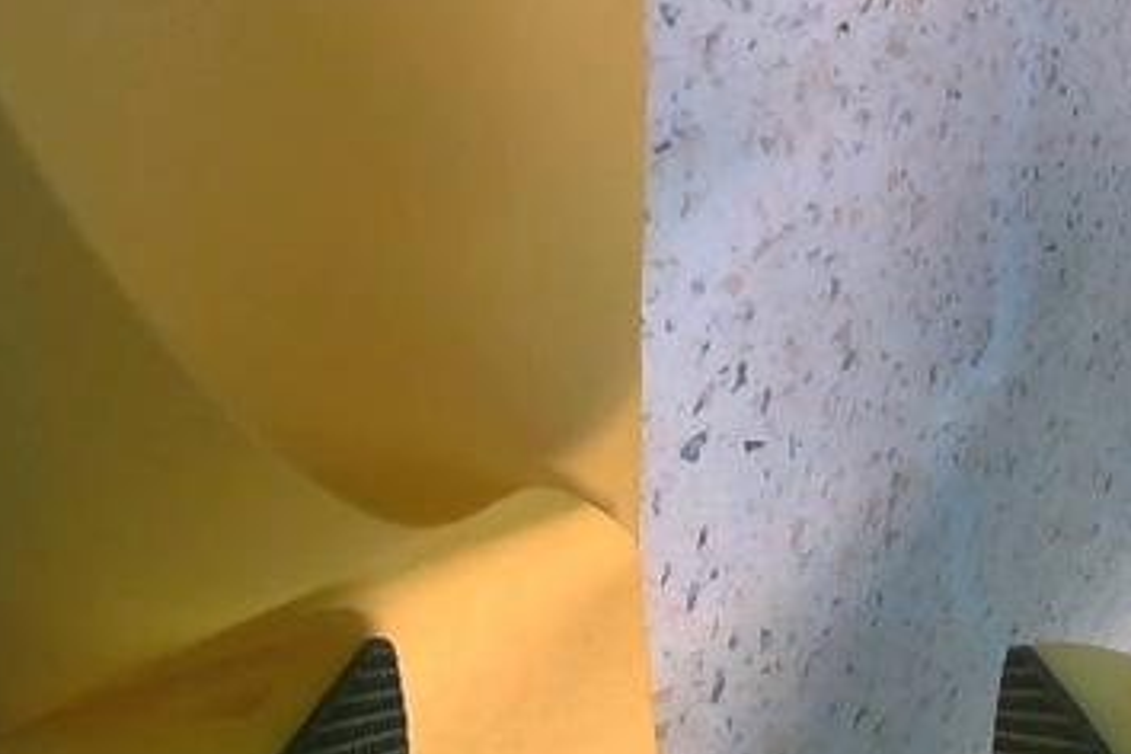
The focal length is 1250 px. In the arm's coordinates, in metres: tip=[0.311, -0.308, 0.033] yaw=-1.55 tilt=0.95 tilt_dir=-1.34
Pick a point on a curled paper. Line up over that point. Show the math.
Curled paper: pixel (231, 84)
Spot straight below the gripper: (484, 595)
Error right in the image ≈ -0.018 m
Error up in the image ≈ 0.046 m
Image right, in the arm's axes = (cos(yaw), sin(yaw)) = (cos(-1.55), sin(-1.55)) = (0.021, -1.000)
Image up, in the arm's axes = (-sin(yaw), cos(yaw)) = (1.000, 0.021)
Move = error right × image right + error up × image up = -0.018 × (0.021, -1.000) + 0.046 × (1.000, 0.021) = (0.046, 0.019) m
Goal = tip + move = (0.311, -0.308) + (0.046, 0.019) = (0.357, -0.289) m
Length of the move = √(0.046² + 0.019²) = 0.050 m
Lined up before moving (within 0.02 m)? 0.050 ≥ 0.02, so no
